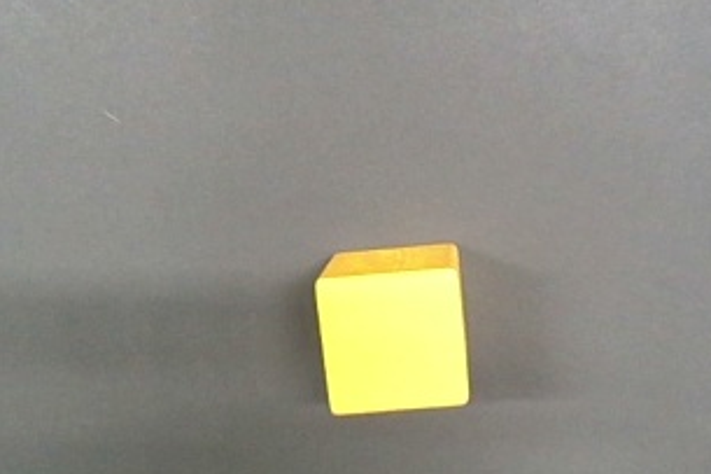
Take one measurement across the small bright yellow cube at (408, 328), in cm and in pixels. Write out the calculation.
Actual size ≈ 4.9 cm
Edges: (322, 336), (463, 323)
Apparent size = √((463 - 322)² + (336 - 323)²) = 142 px
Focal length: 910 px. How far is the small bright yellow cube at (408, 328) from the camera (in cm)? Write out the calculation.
Distance from the camera = focal length · actual size / apparent size = 910 · 4.9 / 142 = 31.4 cm
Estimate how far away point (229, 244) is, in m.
0.360
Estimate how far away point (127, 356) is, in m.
0.369
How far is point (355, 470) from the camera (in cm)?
37.5
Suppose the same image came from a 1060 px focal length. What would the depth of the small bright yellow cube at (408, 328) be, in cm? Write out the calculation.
Distance from the camera = focal length · actual size / apparent size = 1060 · 4.9 / 142 = 36.6 cm
